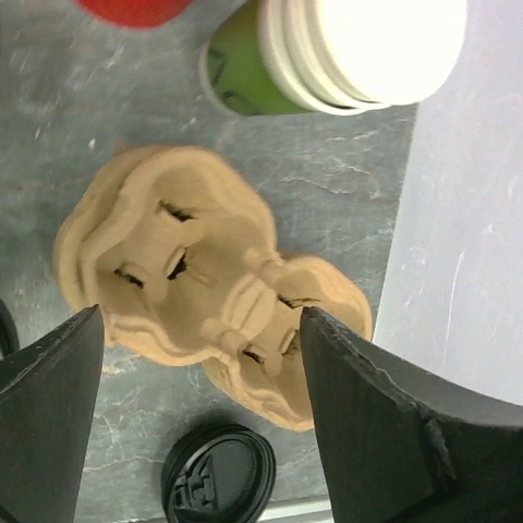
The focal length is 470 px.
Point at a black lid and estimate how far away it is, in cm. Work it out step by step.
Location: (220, 465)
Edges: (162, 473), (275, 473)
Span in pixels = 275 - 162 = 113 px
True span ≈ 9.1 cm
Depth = focal length · true span / span in pixels = 470 · 9.1 / 113 = 37.8 cm
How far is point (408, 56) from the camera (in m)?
0.218
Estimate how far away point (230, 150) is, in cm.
34.5
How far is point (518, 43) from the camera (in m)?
0.391
